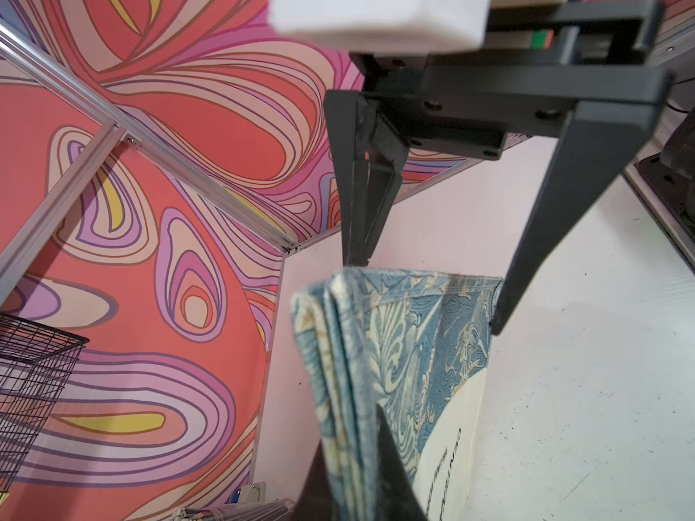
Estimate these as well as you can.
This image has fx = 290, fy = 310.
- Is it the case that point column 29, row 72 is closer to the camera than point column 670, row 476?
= no
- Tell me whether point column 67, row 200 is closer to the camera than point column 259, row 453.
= yes
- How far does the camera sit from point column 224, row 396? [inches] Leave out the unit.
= 23.9
